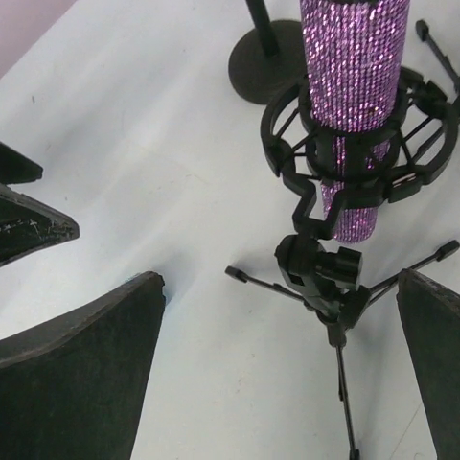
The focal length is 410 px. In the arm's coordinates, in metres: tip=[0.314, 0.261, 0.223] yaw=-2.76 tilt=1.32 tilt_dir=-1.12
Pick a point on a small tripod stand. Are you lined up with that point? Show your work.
Small tripod stand: pixel (321, 273)
Going straight down, the gripper lands at: (343, 352)
Gap right in the picture ≈ 0.012 m, ignoring height (the point only appears left of the landing spot because of the viewpoint)
Gap up in the picture ≈ 0.007 m
Picture right, in the arm's axes = (cos(yaw), sin(yaw)) = (cos(-2.76), sin(-2.76)) = (-0.928, -0.372)
Picture up, in the arm's axes = (-sin(yaw), cos(yaw)) = (0.372, -0.928)
Move = gap right × picture right + gap up × picture up = 0.012 × (-0.928, -0.372) + 0.007 × (0.372, -0.928) = (-0.009, -0.011) m
Goal = tip + move = (0.314, 0.261) + (-0.009, -0.011) = (0.305, 0.250) m
Length of the move = √((-0.009)² + (-0.011)²) = 0.014 m
Lined up (within 0.02 m)? 0.014 < 0.02, so yes
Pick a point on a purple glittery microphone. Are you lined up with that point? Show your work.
Purple glittery microphone: pixel (353, 29)
Going straight down, the gripper lands at: (343, 352)
Gap right in the picture ≈ 0.035 m
Gap up in the picture ≈ 0.080 m
Picture right, in the arm's axes = (cos(yaw), sin(yaw)) = (cos(-2.76), sin(-2.76)) = (-0.928, -0.372)
Picture up, in the arm's axes = (-sin(yaw), cos(yaw)) = (0.372, -0.928)
Move = gap right × picture right + gap up × picture up = 0.035 × (-0.928, -0.372) + 0.080 × (0.372, -0.928) = (-0.003, -0.087) m
Goal = tip + move = (0.314, 0.261) + (-0.003, -0.087) = (0.311, 0.174) m
Length of the move = √((-0.003)² + (-0.087)²) = 0.087 m
Lined up (within 0.02 m)? 0.087 ≥ 0.02, so no
